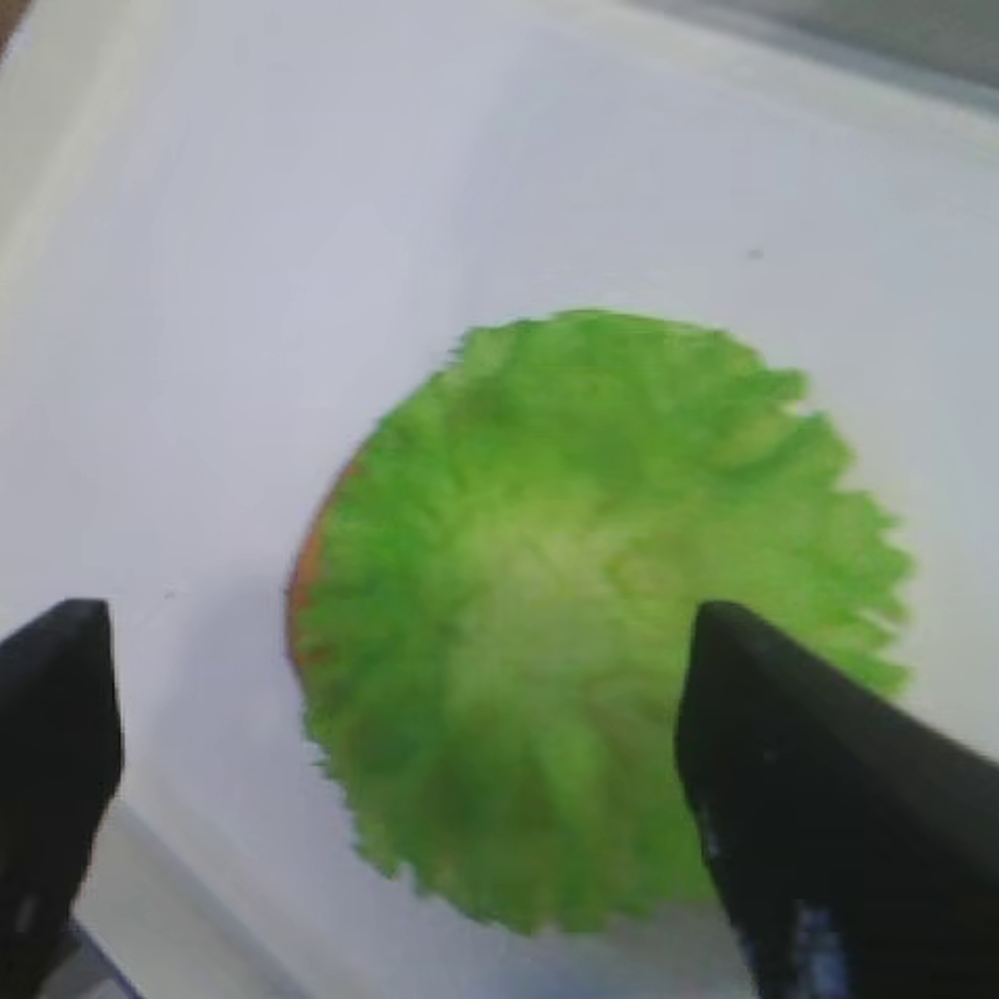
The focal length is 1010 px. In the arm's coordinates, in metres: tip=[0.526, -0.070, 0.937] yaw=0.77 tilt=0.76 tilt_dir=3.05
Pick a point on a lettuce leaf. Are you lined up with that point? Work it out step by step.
Lettuce leaf: at (598, 617)
Where the gripper would land if lowered straight down: (613, 667)
Offset right in the picture ≈ -0.004 m
Offset up in the picture ≈ 0.009 m
Picture right, in the arm's axes = (cos(yaw), sin(yaw)) = (cos(0.77), sin(0.77)) = (0.718, 0.696)
Picture up, in the arm's axes = (-sin(yaw), cos(yaw)) = (-0.696, 0.718)
Move = offset right × picture right + offset up × picture up = -0.004 × (0.718, 0.696) + 0.009 × (-0.696, 0.718) = (-0.009, 0.004) m
Target = tip + move = (0.526, -0.070) + (-0.009, 0.004) = (0.517, -0.066) m
Distance to move = √((-0.009)² + 0.004²) = 0.010 m
Lined up (within 0.02 m)? 0.010 < 0.02, so yes
